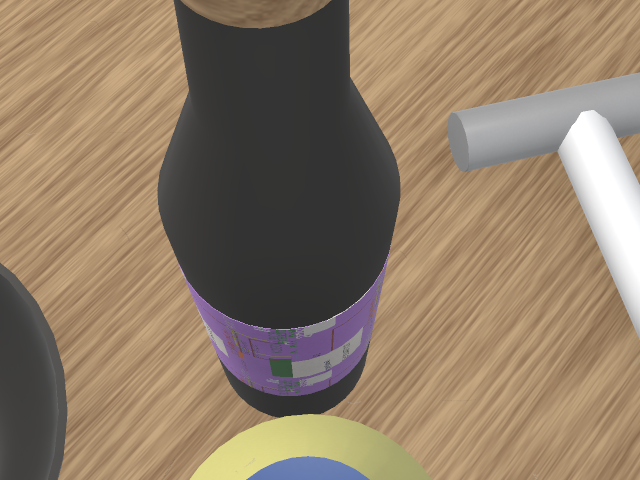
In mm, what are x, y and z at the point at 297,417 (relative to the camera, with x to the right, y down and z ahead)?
(-5, 41, 178)

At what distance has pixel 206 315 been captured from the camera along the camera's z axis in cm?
21.7

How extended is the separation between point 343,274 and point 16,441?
17.7 cm

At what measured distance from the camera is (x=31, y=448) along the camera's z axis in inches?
11.13

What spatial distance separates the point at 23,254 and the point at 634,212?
0.843 feet

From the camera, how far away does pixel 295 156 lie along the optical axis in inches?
5.85

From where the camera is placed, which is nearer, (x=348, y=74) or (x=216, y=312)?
(x=348, y=74)

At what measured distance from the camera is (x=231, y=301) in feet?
0.612

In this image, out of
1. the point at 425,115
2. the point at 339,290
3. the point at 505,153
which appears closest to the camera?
the point at 339,290

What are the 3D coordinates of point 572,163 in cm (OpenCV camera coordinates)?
(10.9, -3.3, 33.3)

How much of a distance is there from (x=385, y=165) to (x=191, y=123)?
4.7 cm

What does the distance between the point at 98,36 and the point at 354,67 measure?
12.8 centimetres

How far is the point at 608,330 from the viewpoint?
1.047 ft

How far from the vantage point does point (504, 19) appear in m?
0.386

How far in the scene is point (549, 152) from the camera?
0.344 metres

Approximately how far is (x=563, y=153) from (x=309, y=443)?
0.223 metres

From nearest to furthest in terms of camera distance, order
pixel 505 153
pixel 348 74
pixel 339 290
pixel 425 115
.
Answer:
1. pixel 348 74
2. pixel 339 290
3. pixel 505 153
4. pixel 425 115

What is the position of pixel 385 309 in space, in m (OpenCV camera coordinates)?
(0.027, 0.029, 0.323)

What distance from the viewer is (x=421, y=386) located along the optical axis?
0.309 m

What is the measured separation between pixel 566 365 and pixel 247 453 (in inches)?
7.43

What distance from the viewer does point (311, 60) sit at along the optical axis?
0.415 ft

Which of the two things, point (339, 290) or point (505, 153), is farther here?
point (505, 153)
